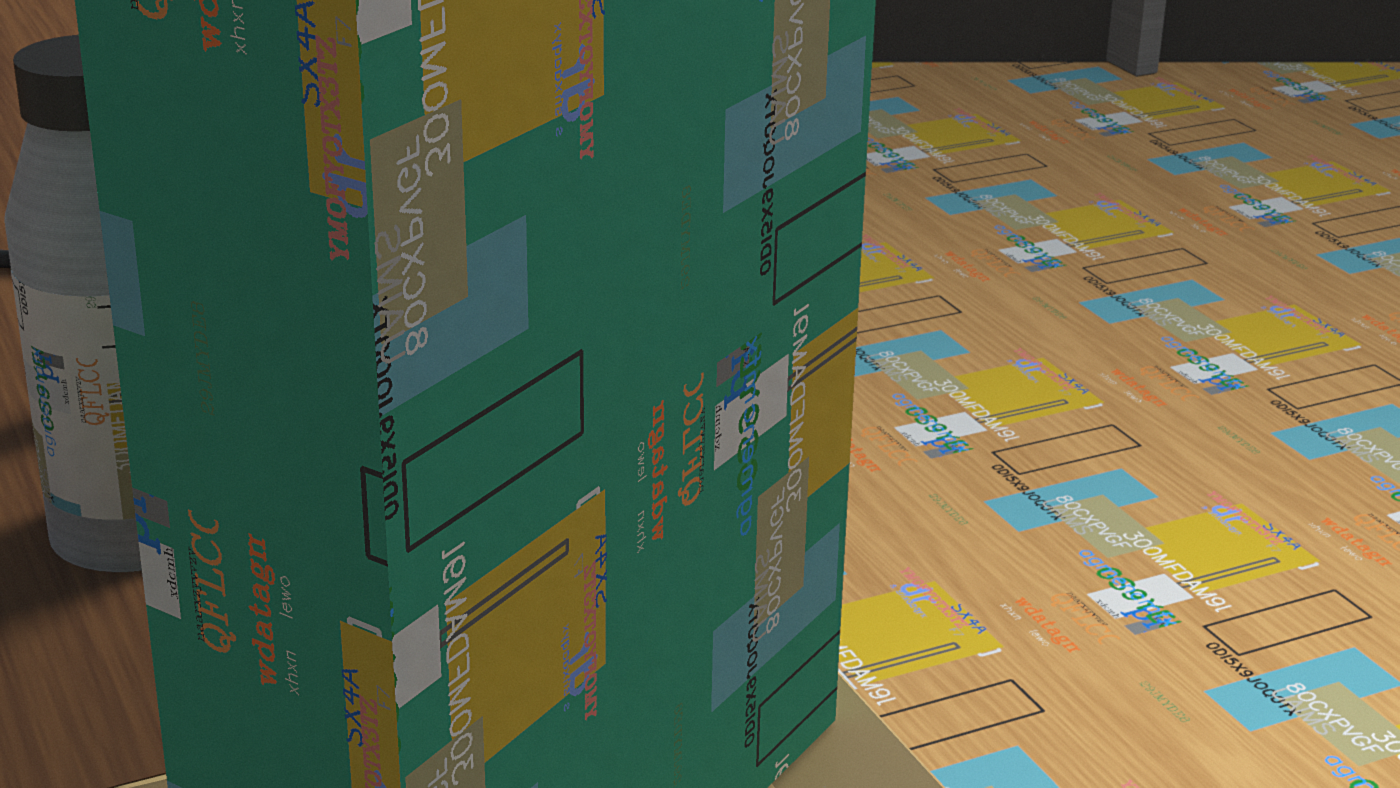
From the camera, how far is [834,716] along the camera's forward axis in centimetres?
48.6

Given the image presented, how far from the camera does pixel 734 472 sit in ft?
1.35

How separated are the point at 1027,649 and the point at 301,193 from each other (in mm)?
1715

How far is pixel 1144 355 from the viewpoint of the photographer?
2.50 meters

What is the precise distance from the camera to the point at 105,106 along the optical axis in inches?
12.59

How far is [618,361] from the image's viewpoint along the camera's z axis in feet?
1.20

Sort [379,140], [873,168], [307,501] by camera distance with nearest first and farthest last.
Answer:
[379,140], [307,501], [873,168]

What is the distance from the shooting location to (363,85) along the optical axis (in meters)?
0.29

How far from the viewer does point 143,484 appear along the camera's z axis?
350mm

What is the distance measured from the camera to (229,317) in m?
0.32

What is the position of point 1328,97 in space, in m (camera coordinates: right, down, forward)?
(0.951, -0.448, 3.298)

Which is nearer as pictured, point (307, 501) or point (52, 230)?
point (307, 501)

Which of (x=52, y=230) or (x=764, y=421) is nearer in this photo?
(x=764, y=421)

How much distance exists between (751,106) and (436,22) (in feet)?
0.30

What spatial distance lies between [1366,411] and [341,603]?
219.7 centimetres

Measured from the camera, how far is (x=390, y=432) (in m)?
0.32

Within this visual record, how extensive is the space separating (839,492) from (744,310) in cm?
7.1

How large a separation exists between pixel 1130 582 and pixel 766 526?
5.544ft

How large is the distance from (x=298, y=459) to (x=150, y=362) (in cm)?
3.1

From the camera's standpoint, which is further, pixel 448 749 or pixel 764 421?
pixel 764 421

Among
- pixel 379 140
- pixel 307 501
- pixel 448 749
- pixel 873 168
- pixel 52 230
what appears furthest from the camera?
pixel 873 168

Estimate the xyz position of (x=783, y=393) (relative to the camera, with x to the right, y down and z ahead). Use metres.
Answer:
(0.016, 0.000, 0.421)

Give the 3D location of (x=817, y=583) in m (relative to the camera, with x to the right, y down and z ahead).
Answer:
(0.025, 0.040, 0.459)
